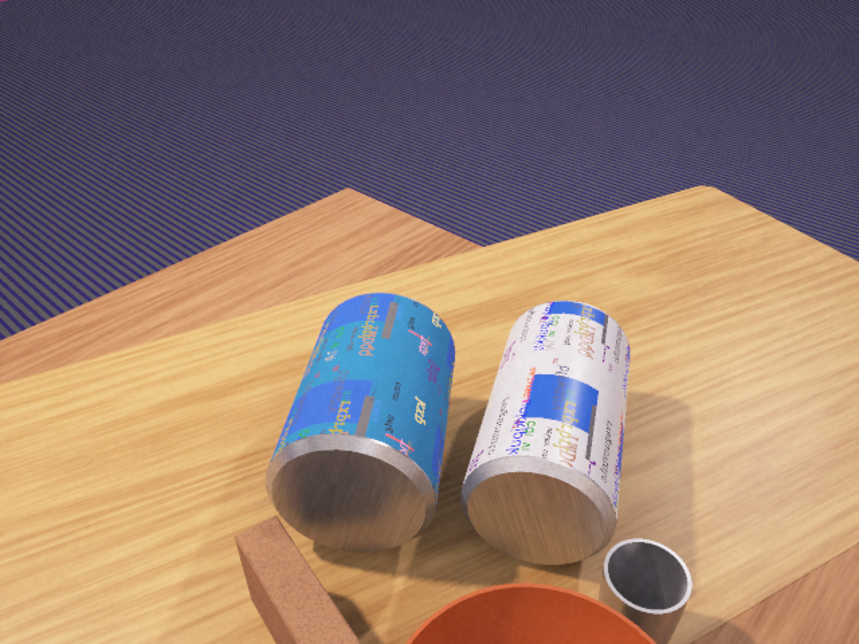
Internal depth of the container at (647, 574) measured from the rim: 3.6 cm
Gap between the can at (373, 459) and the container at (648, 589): 7.2 cm
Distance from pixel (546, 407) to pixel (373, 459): 7.9 cm
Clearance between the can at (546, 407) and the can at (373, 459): 1.0 cm
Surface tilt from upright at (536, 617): 28°
